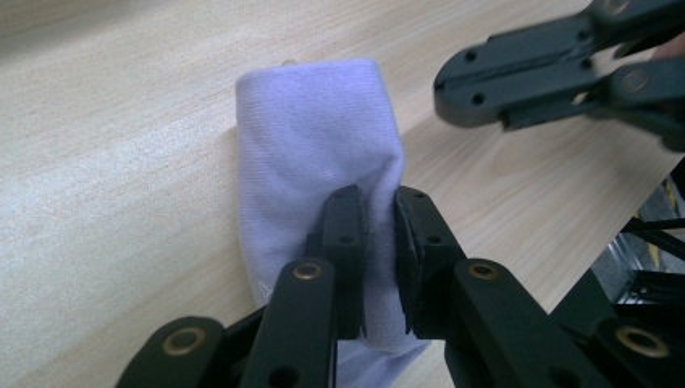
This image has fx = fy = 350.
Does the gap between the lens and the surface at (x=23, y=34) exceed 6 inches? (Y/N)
N

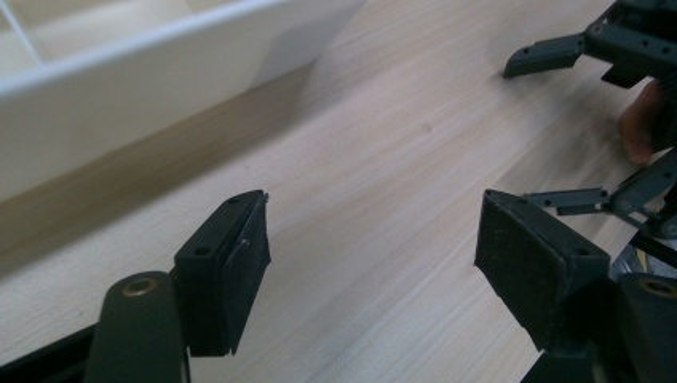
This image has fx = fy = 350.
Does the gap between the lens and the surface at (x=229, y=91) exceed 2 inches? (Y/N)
Y

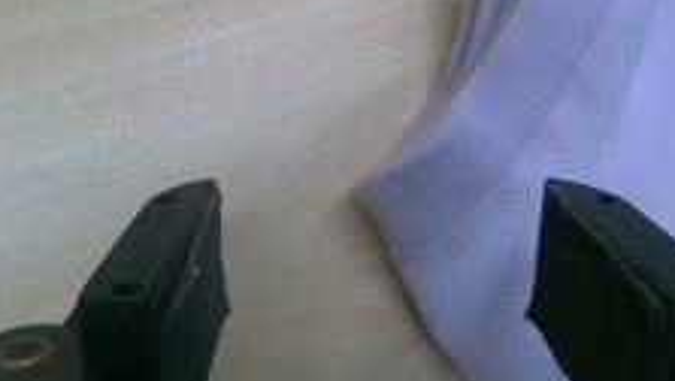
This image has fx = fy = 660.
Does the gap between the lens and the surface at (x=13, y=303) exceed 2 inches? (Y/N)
Y

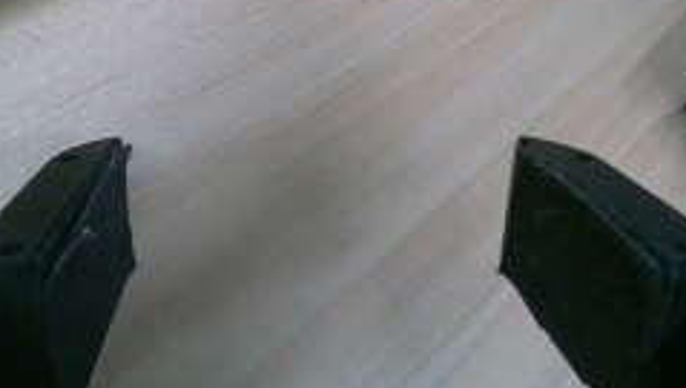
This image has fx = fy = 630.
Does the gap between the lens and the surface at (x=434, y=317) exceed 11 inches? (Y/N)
N

